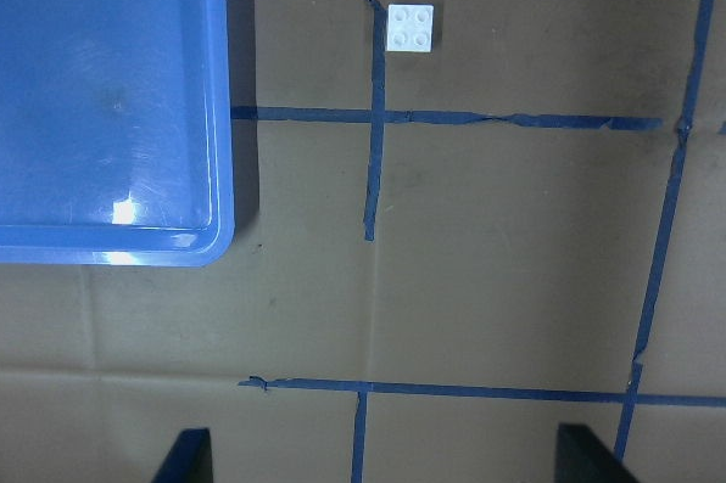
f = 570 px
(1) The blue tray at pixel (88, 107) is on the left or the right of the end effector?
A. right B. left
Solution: B. left
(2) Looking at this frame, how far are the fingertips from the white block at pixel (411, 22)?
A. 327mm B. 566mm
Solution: A. 327mm
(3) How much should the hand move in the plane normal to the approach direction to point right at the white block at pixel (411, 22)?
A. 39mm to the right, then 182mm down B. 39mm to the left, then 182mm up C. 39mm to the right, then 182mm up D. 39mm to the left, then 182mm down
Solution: C. 39mm to the right, then 182mm up
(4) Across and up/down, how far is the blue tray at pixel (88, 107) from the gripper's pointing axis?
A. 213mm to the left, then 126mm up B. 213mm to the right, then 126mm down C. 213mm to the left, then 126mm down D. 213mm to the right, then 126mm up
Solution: A. 213mm to the left, then 126mm up
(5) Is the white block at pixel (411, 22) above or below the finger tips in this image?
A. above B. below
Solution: A. above
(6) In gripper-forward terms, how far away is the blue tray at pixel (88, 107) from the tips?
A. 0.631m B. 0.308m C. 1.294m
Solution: B. 0.308m
